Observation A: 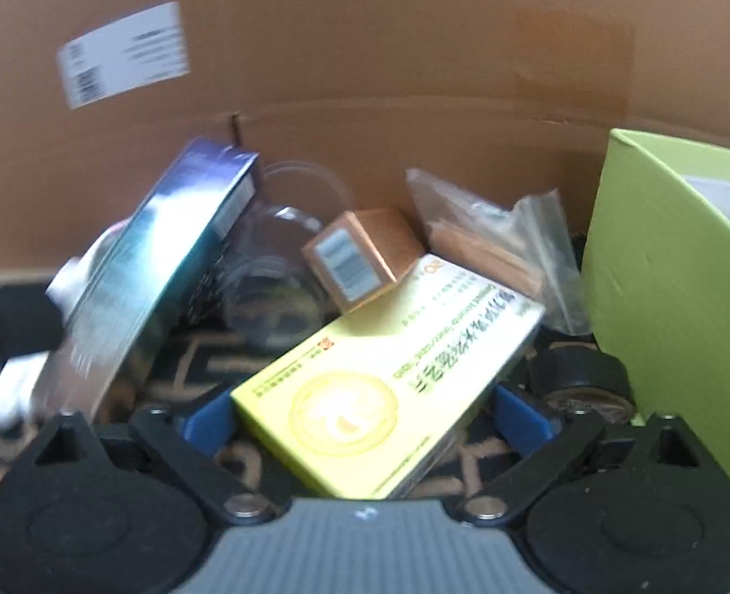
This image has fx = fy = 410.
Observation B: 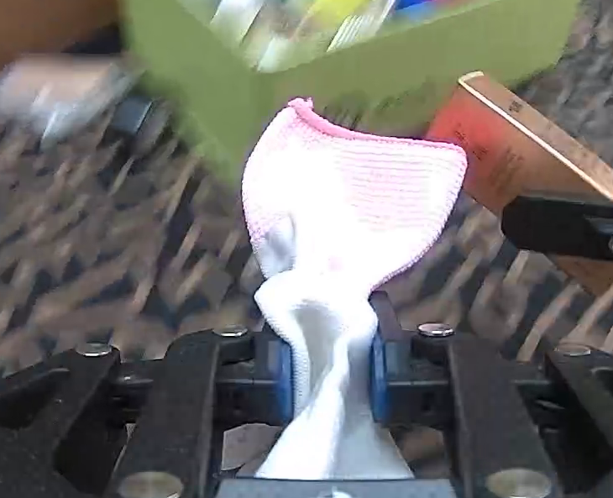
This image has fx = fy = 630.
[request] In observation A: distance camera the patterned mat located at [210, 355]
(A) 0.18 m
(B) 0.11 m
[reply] (A)
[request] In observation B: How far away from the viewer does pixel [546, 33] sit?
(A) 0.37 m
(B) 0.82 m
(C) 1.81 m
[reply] (A)
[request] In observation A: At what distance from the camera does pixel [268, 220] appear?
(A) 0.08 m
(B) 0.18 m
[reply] (B)
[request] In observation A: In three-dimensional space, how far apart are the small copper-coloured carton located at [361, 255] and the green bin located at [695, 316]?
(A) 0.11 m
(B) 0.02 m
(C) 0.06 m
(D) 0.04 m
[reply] (A)
